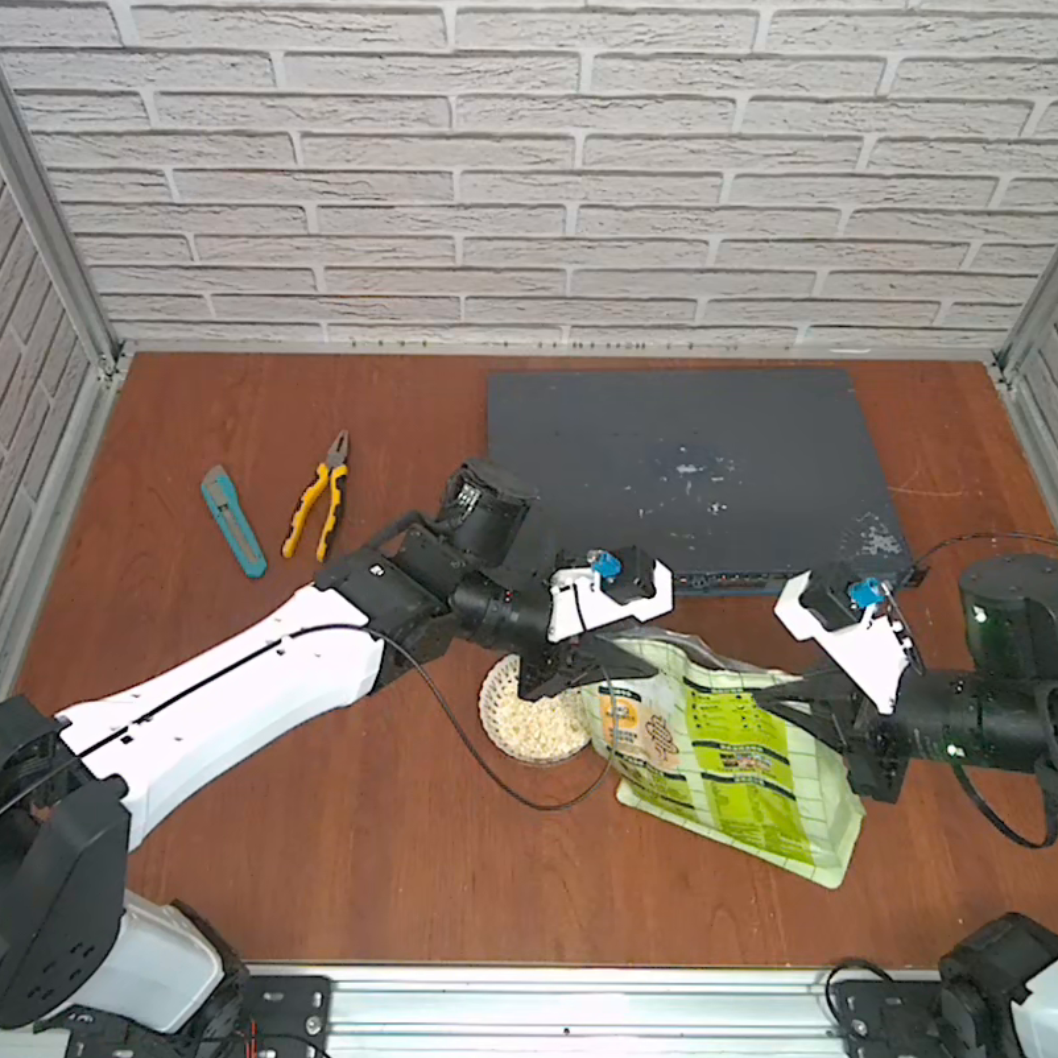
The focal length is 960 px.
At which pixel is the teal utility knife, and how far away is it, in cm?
(218, 486), 108.4 cm
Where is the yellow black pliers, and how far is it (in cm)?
(331, 471), 109.2 cm
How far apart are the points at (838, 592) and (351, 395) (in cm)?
75.3
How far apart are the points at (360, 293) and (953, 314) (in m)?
0.76
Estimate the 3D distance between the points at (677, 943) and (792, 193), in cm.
78.6
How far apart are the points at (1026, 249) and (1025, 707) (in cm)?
78.4
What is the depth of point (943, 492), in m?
1.10
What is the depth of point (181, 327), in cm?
125.1
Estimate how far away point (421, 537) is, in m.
0.64
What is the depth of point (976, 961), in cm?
67.1
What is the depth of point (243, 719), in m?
0.50
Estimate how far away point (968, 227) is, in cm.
112.7
